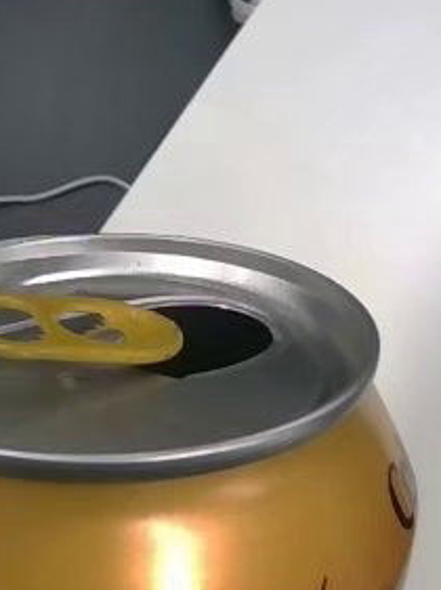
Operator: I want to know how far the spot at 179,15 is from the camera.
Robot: I'd estimate 1565 millimetres.
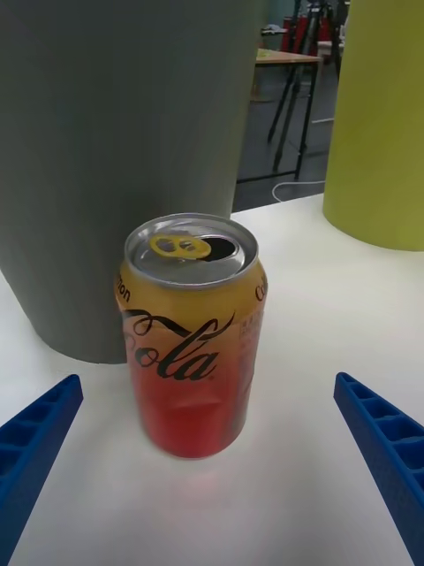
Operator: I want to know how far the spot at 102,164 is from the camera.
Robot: I'd estimate 149 millimetres.
